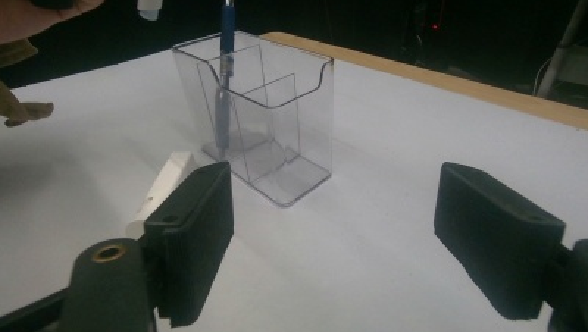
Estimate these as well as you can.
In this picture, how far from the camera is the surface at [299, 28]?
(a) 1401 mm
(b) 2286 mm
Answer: a
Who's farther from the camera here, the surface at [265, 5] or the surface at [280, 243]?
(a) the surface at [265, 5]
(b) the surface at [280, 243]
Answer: a
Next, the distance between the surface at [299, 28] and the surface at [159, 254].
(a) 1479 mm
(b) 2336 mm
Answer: a
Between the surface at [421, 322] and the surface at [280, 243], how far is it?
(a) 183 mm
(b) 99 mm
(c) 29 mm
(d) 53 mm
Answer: b
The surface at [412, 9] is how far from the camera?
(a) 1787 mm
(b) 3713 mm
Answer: a
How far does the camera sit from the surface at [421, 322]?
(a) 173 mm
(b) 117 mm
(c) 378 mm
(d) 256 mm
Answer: a
